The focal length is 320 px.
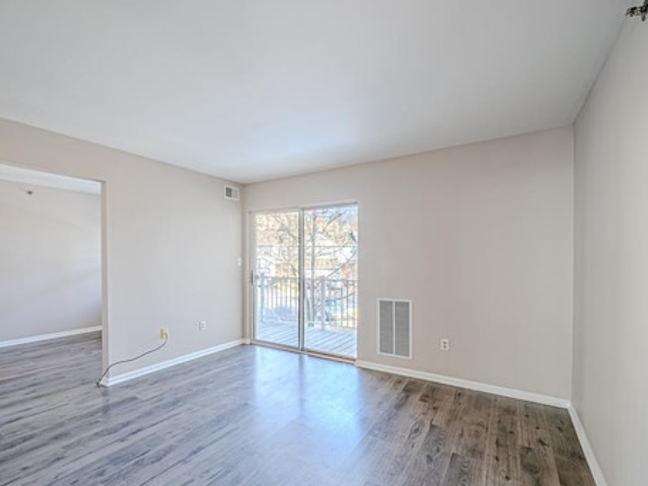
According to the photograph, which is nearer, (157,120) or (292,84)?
(292,84)

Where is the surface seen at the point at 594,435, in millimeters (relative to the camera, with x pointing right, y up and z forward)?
(1663, -1199, 2023)

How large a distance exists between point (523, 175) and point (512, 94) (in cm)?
100

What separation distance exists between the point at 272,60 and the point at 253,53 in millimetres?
115

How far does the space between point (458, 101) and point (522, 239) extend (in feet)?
4.77

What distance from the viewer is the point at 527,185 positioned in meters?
3.09

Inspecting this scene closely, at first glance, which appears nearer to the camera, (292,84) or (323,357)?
(292,84)

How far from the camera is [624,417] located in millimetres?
1532

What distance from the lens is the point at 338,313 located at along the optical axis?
4.90 m

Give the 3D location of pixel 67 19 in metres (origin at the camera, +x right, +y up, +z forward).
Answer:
(-1.23, 1.06, 1.54)

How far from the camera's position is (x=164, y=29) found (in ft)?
5.32

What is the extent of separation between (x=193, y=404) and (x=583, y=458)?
2.94 m

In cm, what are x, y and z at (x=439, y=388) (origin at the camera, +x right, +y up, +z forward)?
(115, -148, 325)

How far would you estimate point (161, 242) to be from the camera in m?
3.77

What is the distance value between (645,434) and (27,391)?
4.54 meters

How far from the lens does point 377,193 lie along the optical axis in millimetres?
3895

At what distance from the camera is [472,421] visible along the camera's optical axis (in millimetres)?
2586

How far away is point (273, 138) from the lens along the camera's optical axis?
123 inches

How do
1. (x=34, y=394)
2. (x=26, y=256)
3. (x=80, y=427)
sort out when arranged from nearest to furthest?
(x=80, y=427) < (x=34, y=394) < (x=26, y=256)

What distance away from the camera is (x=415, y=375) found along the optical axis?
3528mm

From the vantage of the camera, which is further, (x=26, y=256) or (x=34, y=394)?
(x=26, y=256)

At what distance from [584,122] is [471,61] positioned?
1.19m

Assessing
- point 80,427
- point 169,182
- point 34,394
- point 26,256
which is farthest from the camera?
point 26,256
